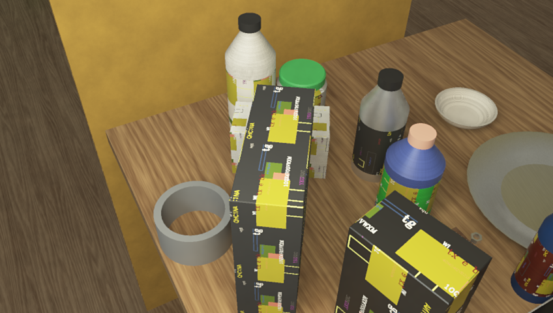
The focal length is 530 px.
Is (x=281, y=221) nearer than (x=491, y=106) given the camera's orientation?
Yes

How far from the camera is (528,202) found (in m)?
0.710

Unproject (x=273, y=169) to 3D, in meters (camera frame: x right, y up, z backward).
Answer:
(-0.003, -0.011, -0.475)

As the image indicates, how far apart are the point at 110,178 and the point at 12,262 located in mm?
706

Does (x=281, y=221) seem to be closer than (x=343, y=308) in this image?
Yes

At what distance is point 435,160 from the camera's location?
0.611 meters

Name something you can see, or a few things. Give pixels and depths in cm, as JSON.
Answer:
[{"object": "box", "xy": [272, 199], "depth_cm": 45.0}, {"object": "bottle", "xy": [413, 167], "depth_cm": 60.7}, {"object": "bowl", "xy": [465, 108], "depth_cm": 84.6}]

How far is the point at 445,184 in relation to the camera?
2.414 feet

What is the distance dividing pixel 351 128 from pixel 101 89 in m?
0.456

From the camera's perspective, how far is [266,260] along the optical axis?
0.504 metres

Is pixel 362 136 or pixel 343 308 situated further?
pixel 362 136

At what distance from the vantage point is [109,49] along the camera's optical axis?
0.913m

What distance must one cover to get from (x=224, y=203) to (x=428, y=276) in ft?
0.944

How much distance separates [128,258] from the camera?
159.8 cm

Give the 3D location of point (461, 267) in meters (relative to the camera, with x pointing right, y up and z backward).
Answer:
(0.153, -0.092, -0.441)

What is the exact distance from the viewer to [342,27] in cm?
114.2

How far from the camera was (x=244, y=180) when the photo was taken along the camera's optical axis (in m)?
0.465

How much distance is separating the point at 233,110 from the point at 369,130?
205 mm
